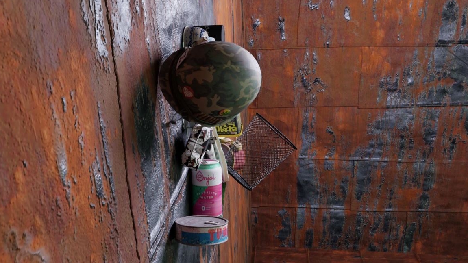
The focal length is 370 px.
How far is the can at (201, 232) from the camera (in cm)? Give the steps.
Edge pixels: (175, 230), (228, 230)
Physical size across the view ≈ 12.9 cm
Apparent size = 228 - 175 = 53 px
Distance = focal length × physical size / apparent size = 370 × 12.9 / 53 = 90.1 cm
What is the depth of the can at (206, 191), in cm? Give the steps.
Edge pixels: (206, 159), (207, 215)
Physical size across the view ≈ 16.5 cm
Apparent size = √((207 - 206)² + (215 - 159)²) = 56 px
Distance = focal length × physical size / apparent size = 370 × 16.5 / 56 = 109.0 cm
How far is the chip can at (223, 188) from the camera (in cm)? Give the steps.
Edge pixels: (225, 169), (222, 217)
Physical size across the view ≈ 16.4 cm
Apparent size = √((225 - 222)² + (217 - 169)²) = 48 px
Distance = focal length × physical size / apparent size = 370 × 16.4 / 48 = 126.4 cm
